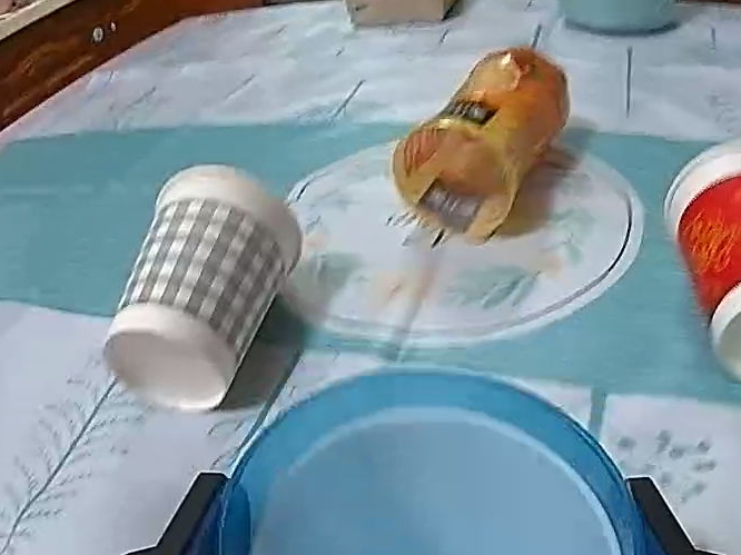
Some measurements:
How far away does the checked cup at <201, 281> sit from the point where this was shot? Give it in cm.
26.6cm.

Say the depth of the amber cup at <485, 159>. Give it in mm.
335mm.

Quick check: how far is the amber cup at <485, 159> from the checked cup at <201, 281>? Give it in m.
0.153m.

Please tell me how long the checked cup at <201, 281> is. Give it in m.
0.110m.

